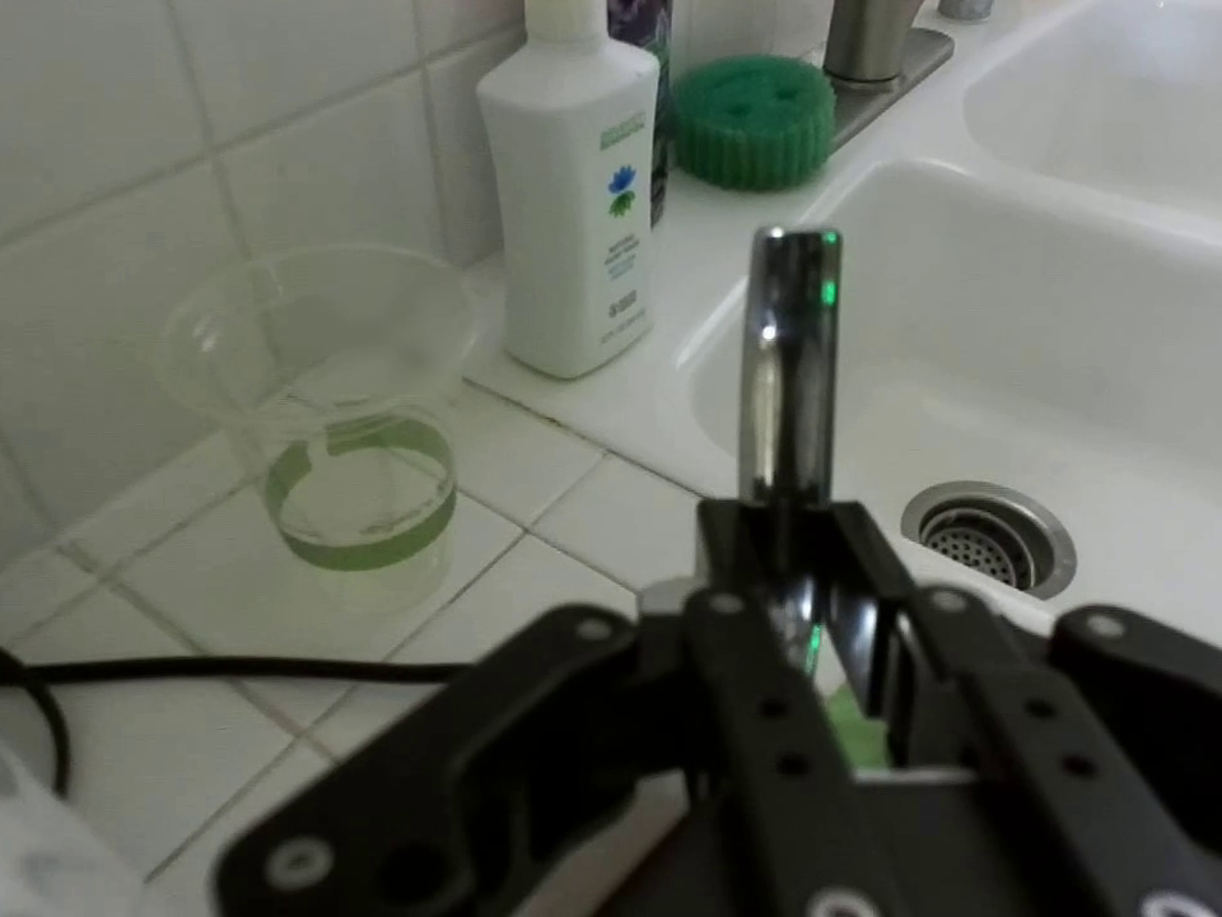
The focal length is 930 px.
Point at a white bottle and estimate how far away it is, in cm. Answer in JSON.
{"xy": [565, 99], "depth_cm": 34.8}
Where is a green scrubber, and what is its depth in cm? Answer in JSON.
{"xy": [751, 99], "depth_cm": 56.8}
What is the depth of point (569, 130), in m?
0.353
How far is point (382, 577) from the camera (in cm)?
32.1
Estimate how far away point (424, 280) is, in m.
0.317
